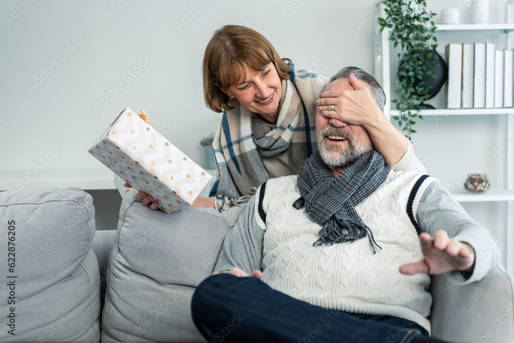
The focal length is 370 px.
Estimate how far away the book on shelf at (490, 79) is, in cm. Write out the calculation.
Endpoints: (490, 42), (489, 108)
True size ~ 36.4 cm
Apparent size = sqrt((490 - 489)**2 + (108 - 42)**2) = 66 px
Distance from the camera = focal length * true size / apparent size = 370 * 36.4 / 66 = 204.1 cm
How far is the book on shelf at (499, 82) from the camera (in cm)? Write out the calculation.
Endpoints: (499, 50), (498, 108)
True size ~ 32.2 cm
Apparent size = sqrt((499 - 498)**2 + (108 - 50)**2) = 58 px
Distance from the camera = focal length * true size / apparent size = 370 * 32.2 / 58 = 205.4 cm
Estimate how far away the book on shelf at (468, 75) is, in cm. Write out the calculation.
Endpoints: (468, 43), (467, 108)
True size ~ 35.9 cm
Apparent size = sqrt((468 - 467)**2 + (108 - 43)**2) = 65 px
Distance from the camera = focal length * true size / apparent size = 370 * 35.9 / 65 = 204.4 cm
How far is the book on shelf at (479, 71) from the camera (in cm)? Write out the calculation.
Endpoints: (479, 43), (479, 108)
True size ~ 35.9 cm
Apparent size = 108 - 43 = 65 px
Distance from the camera = focal length * true size / apparent size = 370 * 35.9 / 65 = 204.4 cm
